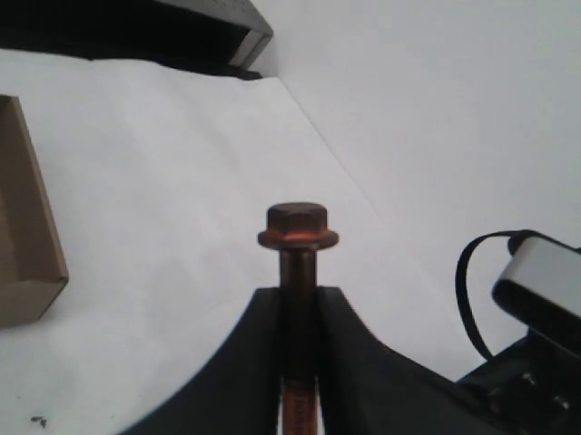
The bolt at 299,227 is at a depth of 4.1 inches.
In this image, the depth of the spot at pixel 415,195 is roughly 27.2 inches.
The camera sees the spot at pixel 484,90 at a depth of 24.2 inches.
